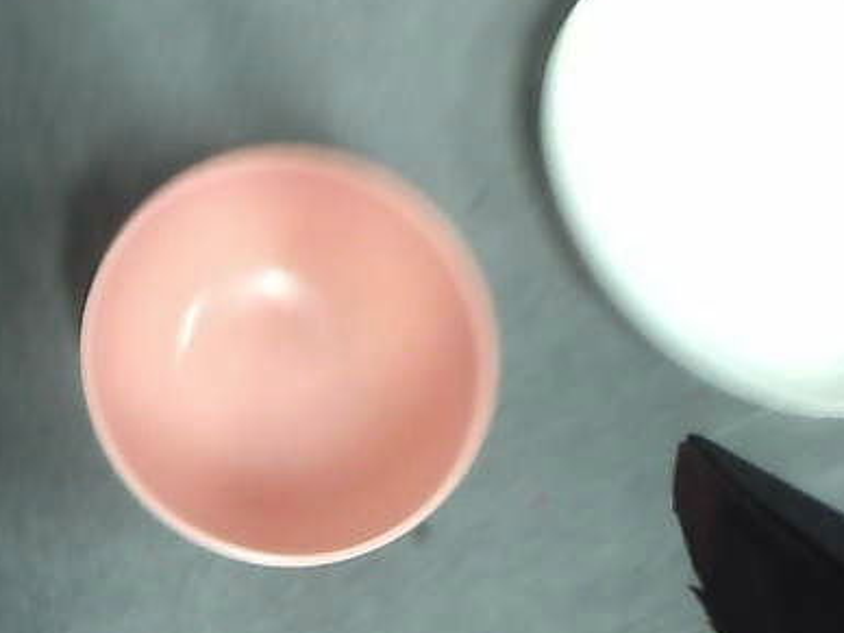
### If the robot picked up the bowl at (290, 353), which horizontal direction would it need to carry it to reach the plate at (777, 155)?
Right.

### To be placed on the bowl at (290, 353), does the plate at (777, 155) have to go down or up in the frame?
Down.

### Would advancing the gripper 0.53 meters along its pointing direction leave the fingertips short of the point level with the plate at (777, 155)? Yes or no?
No.

